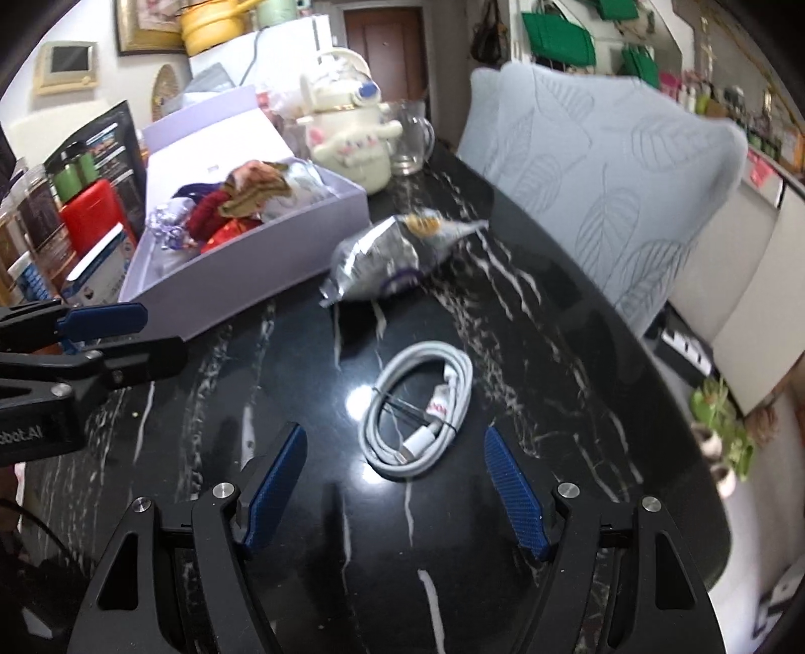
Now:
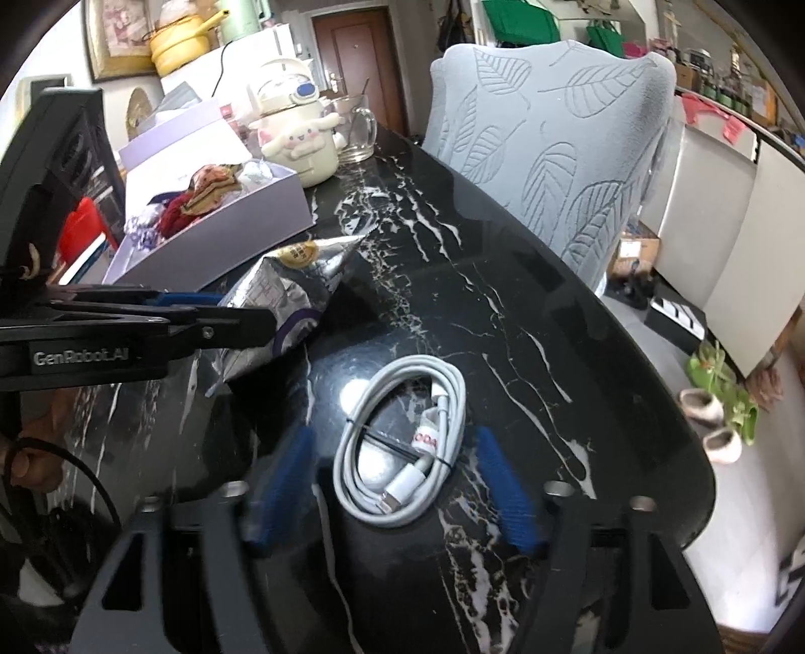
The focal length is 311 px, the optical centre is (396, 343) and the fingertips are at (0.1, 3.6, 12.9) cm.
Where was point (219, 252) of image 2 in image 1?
[271, 269]
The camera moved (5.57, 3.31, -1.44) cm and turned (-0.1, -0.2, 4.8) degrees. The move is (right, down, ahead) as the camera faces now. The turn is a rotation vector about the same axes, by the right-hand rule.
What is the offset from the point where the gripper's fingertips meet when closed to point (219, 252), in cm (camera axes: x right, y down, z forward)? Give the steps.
Match in image 1: (271, 269)
Lens distortion: too large to triangulate
Depth ~ 23.7 cm
Right of the camera ~ -15.8 cm
Down from the camera ~ -8.2 cm
From the fingertips = (right, down, depth) - fingertips = (-15.8, -8.2, 23.7) - (0.1, 3.6, 12.9) = (-15.9, -11.8, 10.8) cm
Is that point where the fingertips would close? no
